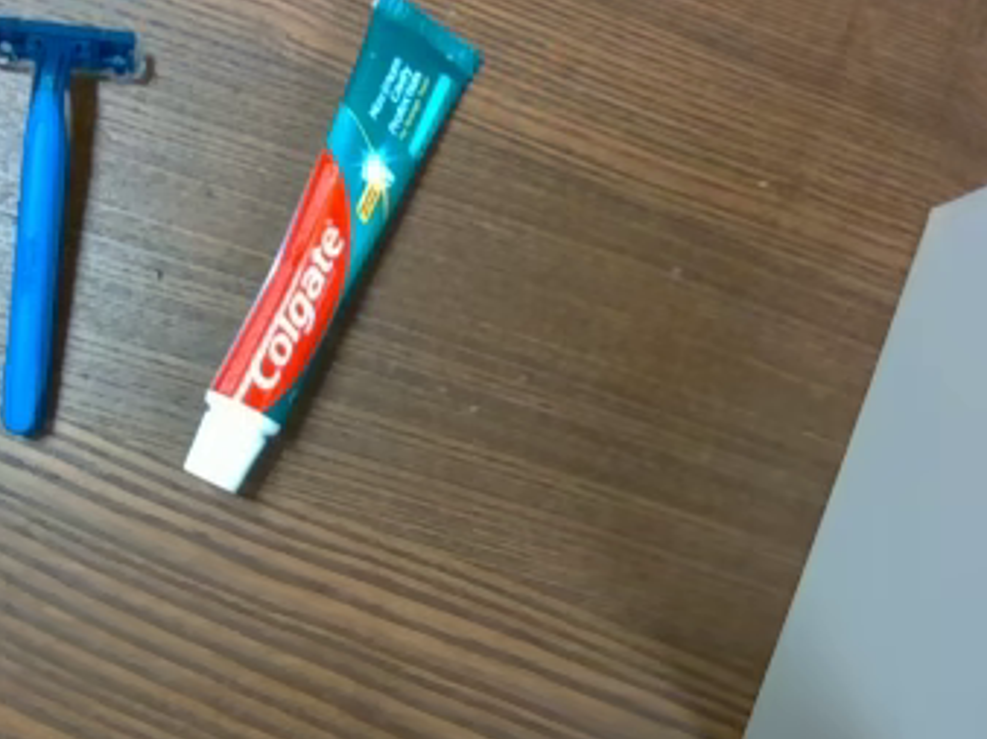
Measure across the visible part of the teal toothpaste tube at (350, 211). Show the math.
Real size ≈ 14.1 cm
Edges: (233, 489), (431, 21)
Size in pixels = √((431 − 233)² + (489 − 21)²) = 508 px
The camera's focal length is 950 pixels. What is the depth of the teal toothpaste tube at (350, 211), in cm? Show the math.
Depth = focal length × real size ÷ size in pixels = 950 × 14.1 ÷ 508 = 26.4 cm
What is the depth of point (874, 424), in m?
0.272
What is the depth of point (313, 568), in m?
0.272
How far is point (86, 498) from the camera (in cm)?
26.7
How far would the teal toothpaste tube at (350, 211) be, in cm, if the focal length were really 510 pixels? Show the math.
Depth = focal length × real size ÷ size in pixels = 510 × 14.1 ÷ 508 = 14.2 cm
